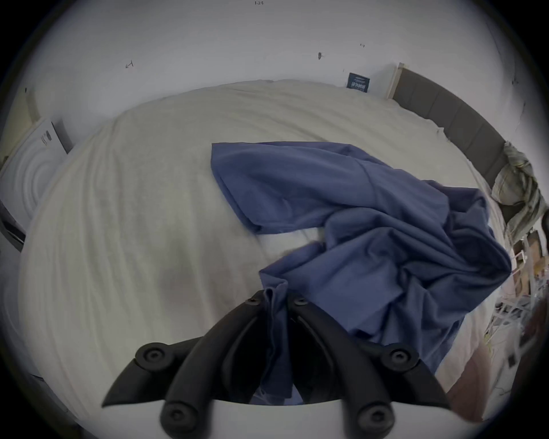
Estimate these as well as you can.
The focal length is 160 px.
foreground pick, the spot at pixel (265,298) vs the spot at pixel (345,258):
The spot at pixel (265,298).
the spot at pixel (176,187) depth value:
17.4 centimeters.
distance from camera to the spot at pixel (201,104):
34.6 centimeters.
the spot at pixel (389,233) distance from the spot at pixel (265,298):
13.2 centimeters.
excess range of the spot at pixel (389,233) relative to the spot at pixel (253,313):
6.0 centimeters.
direct distance the spot at pixel (345,258)–the spot at pixel (201,104):
49.1 centimeters.
the spot at pixel (182,137) camera depth:
23.8 centimeters.
